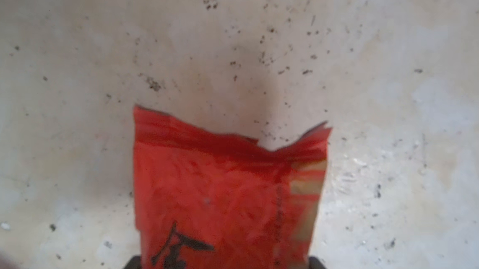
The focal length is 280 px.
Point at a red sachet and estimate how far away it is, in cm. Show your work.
Pixel: (226, 197)
Edge pixels: (136, 223), (310, 239)
Size in the image = sqrt((310 - 136)**2 + (239 - 223)**2) = 175 px
True size ~ 4.5 cm
Distance = focal length * true size / size in the image = 280 * 4.5 / 175 = 7.2 cm
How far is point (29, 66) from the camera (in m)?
0.099
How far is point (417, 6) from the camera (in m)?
0.088
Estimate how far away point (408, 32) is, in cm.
9.0
